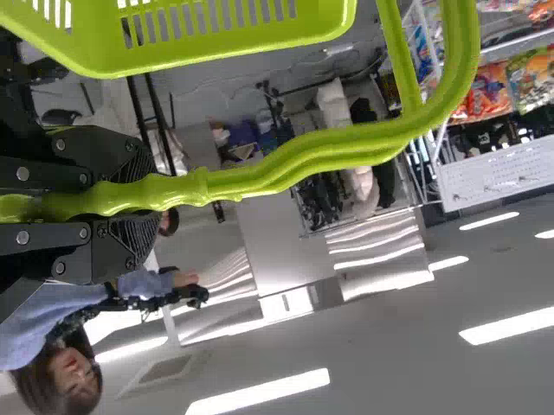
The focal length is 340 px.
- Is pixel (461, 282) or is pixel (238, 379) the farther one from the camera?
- Pixel (461, 282) is the more distant one.
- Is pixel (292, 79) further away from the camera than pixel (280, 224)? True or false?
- False.
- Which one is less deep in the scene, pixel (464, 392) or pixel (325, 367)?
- Pixel (464, 392) sits closer.
